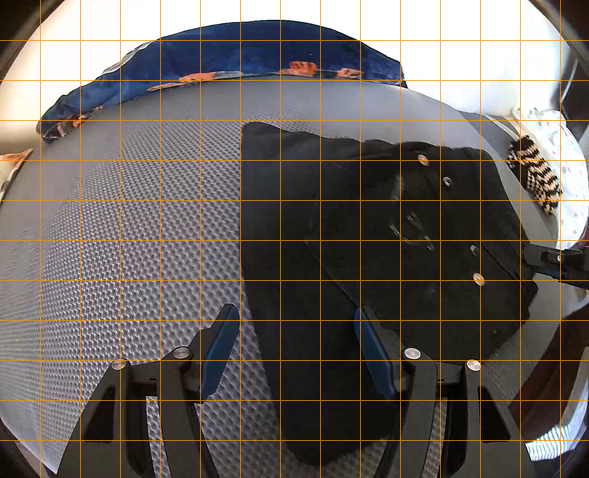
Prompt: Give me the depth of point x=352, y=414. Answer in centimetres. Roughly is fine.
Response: 9

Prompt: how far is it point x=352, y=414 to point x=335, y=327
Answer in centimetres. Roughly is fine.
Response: 5

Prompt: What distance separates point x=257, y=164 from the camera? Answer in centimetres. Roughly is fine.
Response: 15

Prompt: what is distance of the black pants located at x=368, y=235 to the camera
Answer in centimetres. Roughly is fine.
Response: 13

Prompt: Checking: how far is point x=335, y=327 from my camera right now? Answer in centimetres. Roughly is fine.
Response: 11

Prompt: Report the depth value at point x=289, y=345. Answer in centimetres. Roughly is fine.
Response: 11

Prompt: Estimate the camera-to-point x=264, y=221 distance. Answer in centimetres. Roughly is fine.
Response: 14

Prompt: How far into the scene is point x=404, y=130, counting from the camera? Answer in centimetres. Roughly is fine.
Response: 28

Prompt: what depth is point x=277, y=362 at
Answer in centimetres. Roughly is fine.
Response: 11

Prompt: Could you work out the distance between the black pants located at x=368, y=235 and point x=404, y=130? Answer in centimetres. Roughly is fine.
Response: 25

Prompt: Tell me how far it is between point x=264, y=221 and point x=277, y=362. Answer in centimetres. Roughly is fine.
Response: 8

